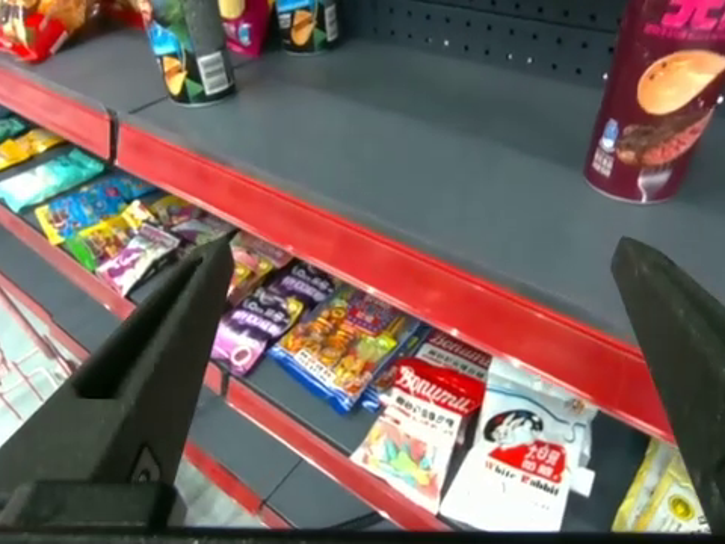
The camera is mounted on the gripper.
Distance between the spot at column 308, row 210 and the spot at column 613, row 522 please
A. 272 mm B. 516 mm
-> B.
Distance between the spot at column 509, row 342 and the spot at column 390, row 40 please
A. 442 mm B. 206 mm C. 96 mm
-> A.
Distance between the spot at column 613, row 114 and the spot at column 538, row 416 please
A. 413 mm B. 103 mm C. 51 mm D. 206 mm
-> A.
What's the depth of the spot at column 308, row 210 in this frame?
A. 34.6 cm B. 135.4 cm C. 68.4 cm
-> A.
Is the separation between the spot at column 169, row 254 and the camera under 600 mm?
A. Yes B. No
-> B.
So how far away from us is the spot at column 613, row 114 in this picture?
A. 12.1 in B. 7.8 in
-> A.
